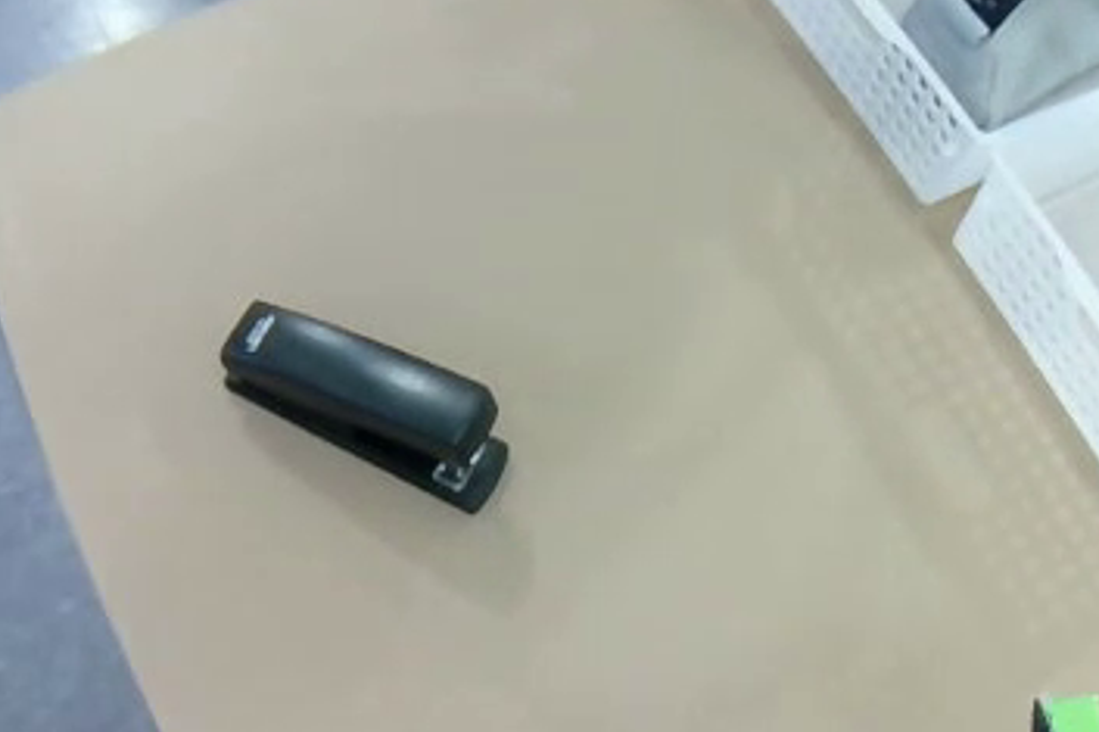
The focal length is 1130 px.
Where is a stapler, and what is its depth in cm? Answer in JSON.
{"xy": [365, 403], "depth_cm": 40.6}
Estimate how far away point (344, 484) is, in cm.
45.0
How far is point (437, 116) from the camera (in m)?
0.519
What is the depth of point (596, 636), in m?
0.446
